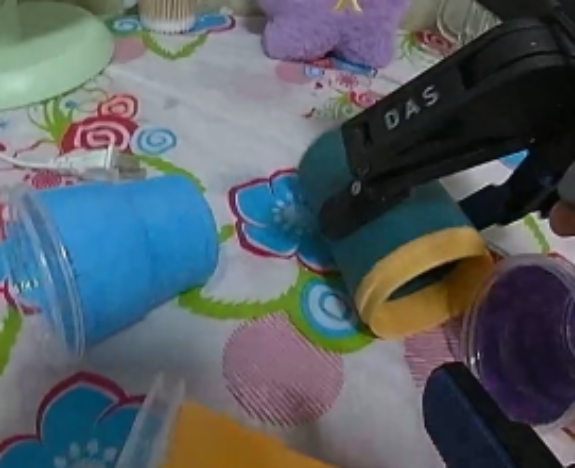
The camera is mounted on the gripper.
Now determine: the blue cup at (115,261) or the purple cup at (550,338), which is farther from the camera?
Probably the purple cup.
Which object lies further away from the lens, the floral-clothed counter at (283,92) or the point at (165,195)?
That would be the floral-clothed counter at (283,92).
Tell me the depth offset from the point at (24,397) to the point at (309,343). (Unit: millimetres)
About 45 millimeters.
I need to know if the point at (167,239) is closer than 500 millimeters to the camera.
Yep.
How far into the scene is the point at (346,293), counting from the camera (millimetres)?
Around 260 millimeters.
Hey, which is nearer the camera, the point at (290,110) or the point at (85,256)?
Closer: the point at (85,256)
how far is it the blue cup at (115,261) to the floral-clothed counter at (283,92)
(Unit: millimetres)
~245 millimeters
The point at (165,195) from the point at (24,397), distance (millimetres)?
roughly 106 millimeters
